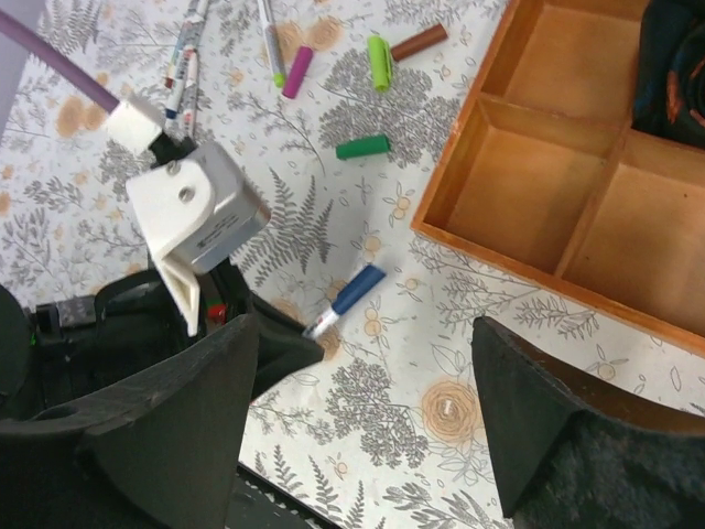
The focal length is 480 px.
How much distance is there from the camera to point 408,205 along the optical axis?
0.342m

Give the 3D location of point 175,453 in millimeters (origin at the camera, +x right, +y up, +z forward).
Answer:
(-32, -34, 87)

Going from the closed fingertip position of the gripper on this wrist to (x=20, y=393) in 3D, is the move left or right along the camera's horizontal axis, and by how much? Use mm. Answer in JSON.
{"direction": "left", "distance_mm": 105}

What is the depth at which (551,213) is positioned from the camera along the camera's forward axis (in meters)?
0.294

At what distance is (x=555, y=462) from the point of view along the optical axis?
8.1cm

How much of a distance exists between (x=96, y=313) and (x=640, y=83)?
0.933ft

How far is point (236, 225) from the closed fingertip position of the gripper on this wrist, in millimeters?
72

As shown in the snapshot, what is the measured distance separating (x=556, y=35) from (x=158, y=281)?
0.938 ft

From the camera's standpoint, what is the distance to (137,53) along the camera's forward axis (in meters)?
0.496

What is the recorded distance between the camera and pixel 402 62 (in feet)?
1.175

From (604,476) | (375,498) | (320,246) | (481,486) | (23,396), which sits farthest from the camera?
(320,246)

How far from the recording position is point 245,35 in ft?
1.421

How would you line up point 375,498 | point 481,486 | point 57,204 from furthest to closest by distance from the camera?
point 57,204 → point 375,498 → point 481,486

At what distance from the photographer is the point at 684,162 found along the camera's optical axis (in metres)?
0.240

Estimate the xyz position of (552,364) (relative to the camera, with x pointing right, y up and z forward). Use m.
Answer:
(0.043, -0.022, 0.101)

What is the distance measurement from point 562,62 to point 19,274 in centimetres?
57.6

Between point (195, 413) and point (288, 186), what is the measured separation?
0.310 meters

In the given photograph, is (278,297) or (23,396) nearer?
(23,396)

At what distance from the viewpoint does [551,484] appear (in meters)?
0.083

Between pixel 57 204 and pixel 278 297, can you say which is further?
pixel 57 204

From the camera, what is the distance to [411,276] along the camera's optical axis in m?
0.334

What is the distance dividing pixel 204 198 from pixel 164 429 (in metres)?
0.114

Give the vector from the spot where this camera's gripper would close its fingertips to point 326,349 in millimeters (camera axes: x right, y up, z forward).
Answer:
(-23, -44, 207)

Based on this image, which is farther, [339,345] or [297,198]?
[297,198]

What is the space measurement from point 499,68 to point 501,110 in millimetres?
28

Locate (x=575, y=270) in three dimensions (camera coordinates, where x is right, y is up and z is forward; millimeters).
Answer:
(135, -4, 284)

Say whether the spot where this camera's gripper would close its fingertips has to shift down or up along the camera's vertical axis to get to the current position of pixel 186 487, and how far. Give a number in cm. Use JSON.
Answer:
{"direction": "down", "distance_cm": 2.4}
